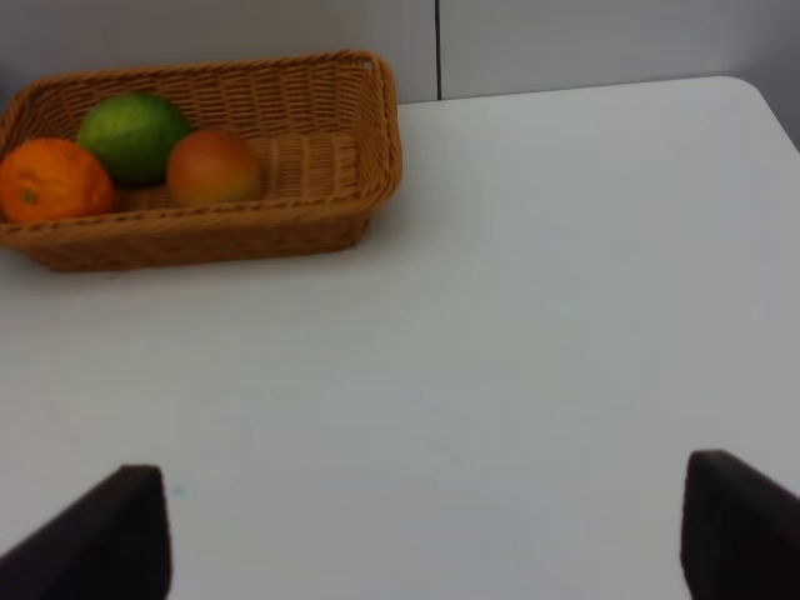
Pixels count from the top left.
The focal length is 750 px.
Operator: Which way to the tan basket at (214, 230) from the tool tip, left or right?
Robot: Left.
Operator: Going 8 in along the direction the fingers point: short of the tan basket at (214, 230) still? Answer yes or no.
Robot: Yes.
